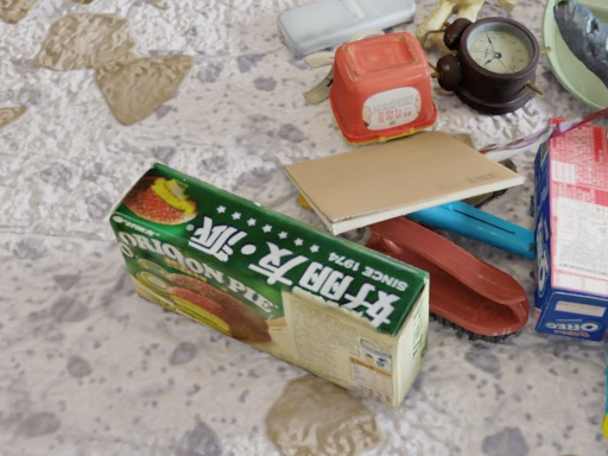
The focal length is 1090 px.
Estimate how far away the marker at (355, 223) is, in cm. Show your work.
Opposite edges: (296, 194), (416, 210)
Physical size parallel to the image plane ≈ 10.3 cm
Apparent size = √((416 - 296)² + (210 - 194)²) = 121 px
Distance = focal length · physical size / apparent size = 1090 · 10.3 / 121 = 92.8 cm
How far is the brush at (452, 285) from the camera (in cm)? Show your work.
Opposite edges: (368, 227), (528, 318)
Physical size parallel to the image plane ≈ 14.6 cm
Apparent size = √((528 - 368)² + (318 - 227)²) = 184 px
Distance = focal length · physical size / apparent size = 1090 · 14.6 / 184 = 86.5 cm
